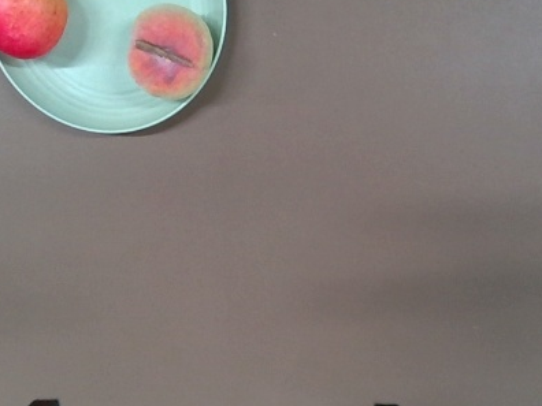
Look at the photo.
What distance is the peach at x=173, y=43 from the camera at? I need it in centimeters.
around 45.4 cm

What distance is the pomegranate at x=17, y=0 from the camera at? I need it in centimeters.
around 43.5 cm

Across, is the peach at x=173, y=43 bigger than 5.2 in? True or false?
false

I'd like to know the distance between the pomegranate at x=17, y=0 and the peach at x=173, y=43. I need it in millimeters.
around 131 mm

